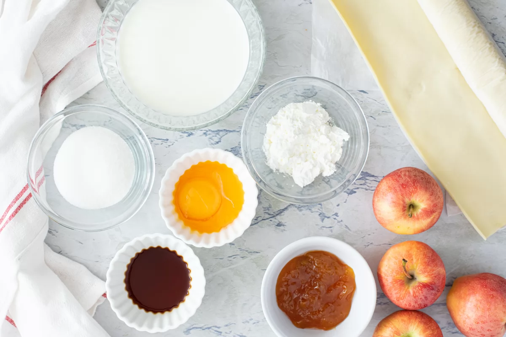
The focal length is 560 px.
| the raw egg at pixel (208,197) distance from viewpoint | 55.3 centimetres |
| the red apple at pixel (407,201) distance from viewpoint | 51.9 centimetres |
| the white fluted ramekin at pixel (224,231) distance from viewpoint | 54.7 centimetres |
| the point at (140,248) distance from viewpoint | 54.9 centimetres |
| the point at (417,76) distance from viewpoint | 54.6 centimetres |
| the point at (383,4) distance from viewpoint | 54.3 centimetres |
